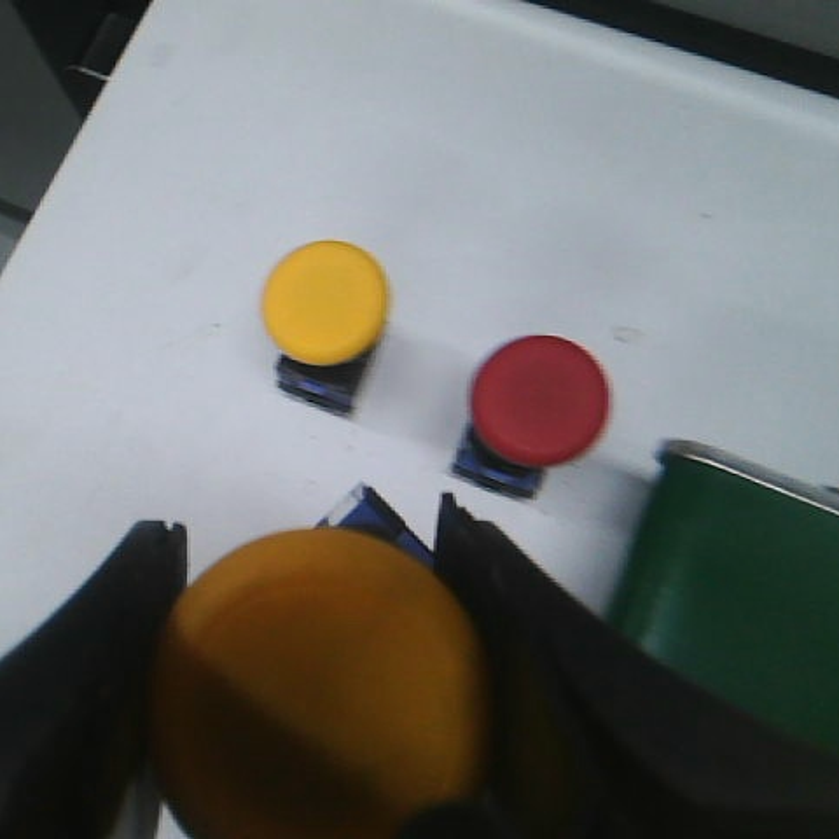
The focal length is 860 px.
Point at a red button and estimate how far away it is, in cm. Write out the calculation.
Location: (535, 402)
Opposite edges: (471, 402), (609, 402)
Size in the image = 609 − 471 = 138 px
Actual size ≈ 3.7 cm
Depth = focal length × actual size ÷ size in the image = 860 × 3.7 ÷ 138 = 23.1 cm
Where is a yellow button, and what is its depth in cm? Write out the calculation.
Location: (322, 691)
Opposite edges: (157, 771), (465, 617)
Size in the image = √((465 − 157)² + (771 − 617)²) = 344 px
Actual size ≈ 3.9 cm
Depth = focal length × actual size ÷ size in the image = 860 × 3.9 ÷ 344 = 9.8 cm
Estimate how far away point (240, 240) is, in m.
0.335
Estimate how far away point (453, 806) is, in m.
0.059
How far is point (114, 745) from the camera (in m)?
0.086
